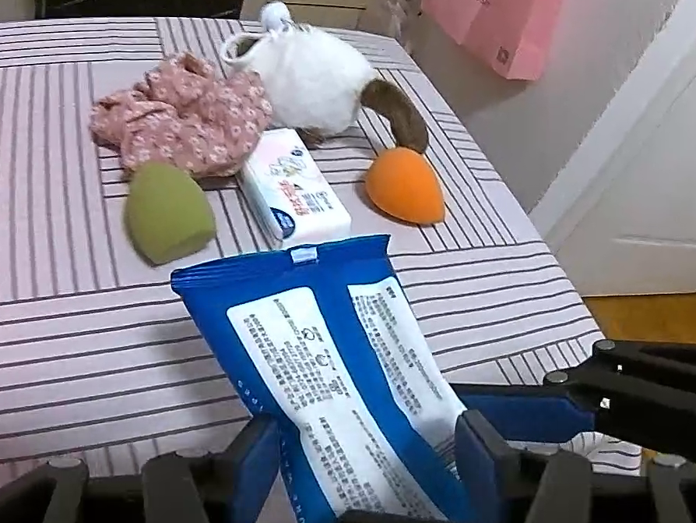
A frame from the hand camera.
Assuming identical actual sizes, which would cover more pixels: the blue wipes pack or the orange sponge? the blue wipes pack
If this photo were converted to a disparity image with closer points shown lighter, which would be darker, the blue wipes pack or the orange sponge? the orange sponge
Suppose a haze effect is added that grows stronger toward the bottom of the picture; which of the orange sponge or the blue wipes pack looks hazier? the blue wipes pack
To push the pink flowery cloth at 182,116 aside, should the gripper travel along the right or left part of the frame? left
